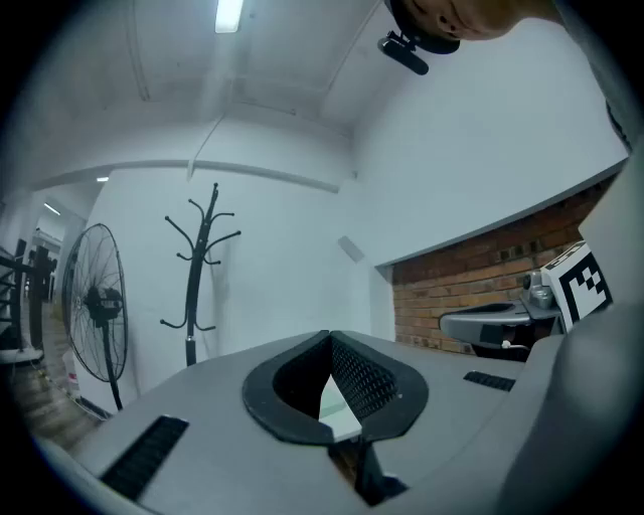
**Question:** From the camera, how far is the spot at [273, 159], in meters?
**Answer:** 1.109 m

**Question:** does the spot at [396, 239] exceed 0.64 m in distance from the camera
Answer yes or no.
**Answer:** yes

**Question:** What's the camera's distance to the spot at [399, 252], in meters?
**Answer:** 0.844 m

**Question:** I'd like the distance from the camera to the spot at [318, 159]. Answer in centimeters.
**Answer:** 128.2 cm

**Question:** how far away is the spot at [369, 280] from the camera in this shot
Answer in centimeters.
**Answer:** 101.8 cm

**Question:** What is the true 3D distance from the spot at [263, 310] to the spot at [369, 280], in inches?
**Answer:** 28.5 in

